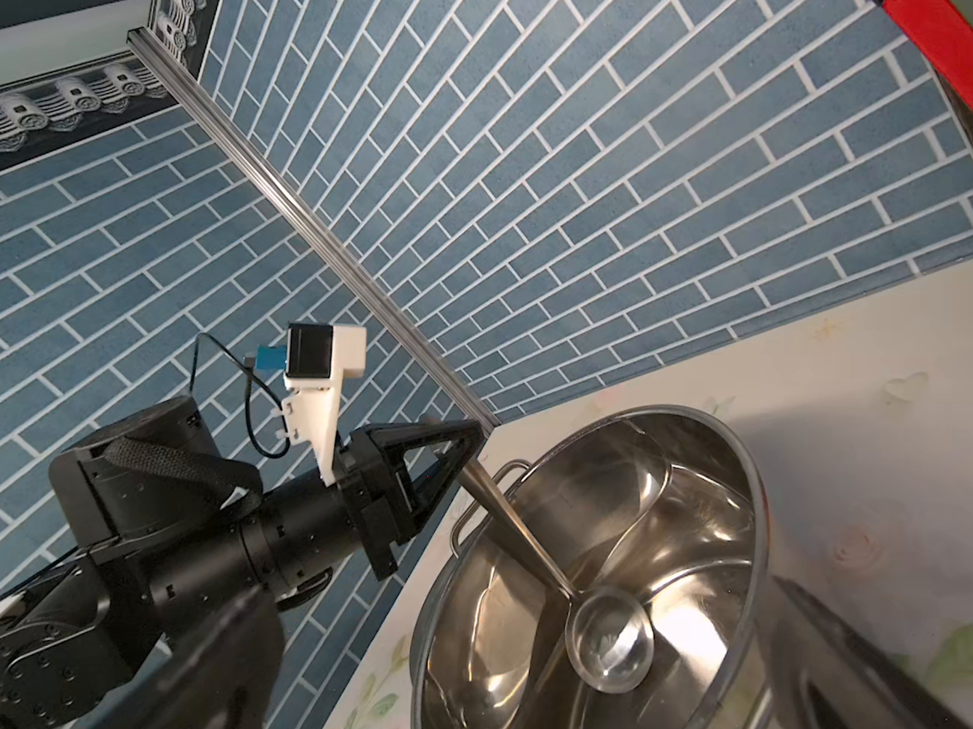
the spoon at 517,534 ahead of fingertips along the tool axis (cm) = 23.5
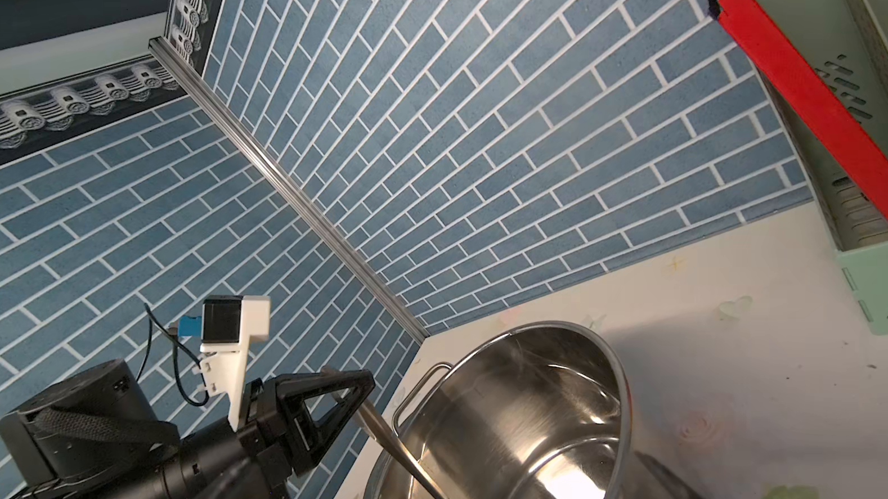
the ladle at 416,472 ahead of fingertips along the tool axis (cm) = 17.8
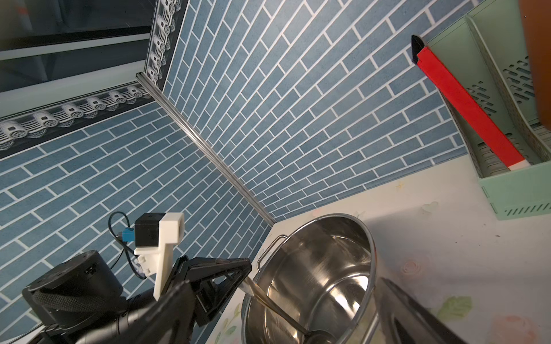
the spoon at 277,310 ahead of fingertips along the tool axis (cm) = 13.9
